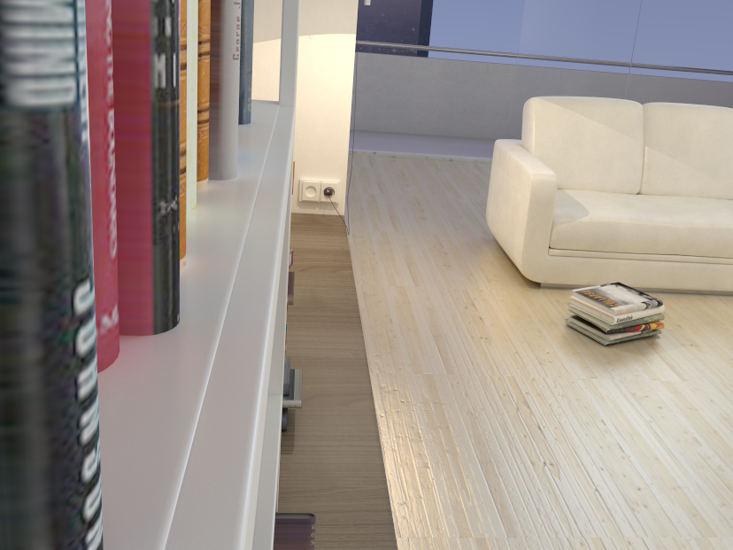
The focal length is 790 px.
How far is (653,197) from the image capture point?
416 cm

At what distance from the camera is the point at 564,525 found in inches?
80.1

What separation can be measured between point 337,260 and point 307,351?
0.94 meters

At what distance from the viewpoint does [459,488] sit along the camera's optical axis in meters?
2.16

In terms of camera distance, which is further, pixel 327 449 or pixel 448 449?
pixel 448 449

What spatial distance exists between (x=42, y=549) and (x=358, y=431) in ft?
6.34

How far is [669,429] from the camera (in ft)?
8.36

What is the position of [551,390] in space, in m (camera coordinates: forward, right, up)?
(2.76, 0.65, -0.41)

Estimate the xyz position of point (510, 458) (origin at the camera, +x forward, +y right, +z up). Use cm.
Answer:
(232, 43, -54)

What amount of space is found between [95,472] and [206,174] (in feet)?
1.47

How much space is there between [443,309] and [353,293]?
53cm

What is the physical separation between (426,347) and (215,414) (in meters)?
2.75

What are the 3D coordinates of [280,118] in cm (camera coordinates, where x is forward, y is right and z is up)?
(102, -11, 20)

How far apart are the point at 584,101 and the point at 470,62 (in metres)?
3.58

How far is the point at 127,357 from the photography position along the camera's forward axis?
1.12 feet

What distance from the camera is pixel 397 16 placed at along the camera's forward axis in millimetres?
12720

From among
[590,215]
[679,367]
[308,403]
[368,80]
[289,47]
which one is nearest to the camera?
[289,47]

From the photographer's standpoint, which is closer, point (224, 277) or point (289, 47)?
point (224, 277)

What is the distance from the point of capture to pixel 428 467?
88.6 inches

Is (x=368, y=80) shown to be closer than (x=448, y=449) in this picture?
No

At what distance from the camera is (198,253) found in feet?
1.57

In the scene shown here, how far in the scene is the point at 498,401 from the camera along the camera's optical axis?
265cm

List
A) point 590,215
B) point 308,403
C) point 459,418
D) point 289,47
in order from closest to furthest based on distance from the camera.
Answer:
1. point 289,47
2. point 308,403
3. point 459,418
4. point 590,215
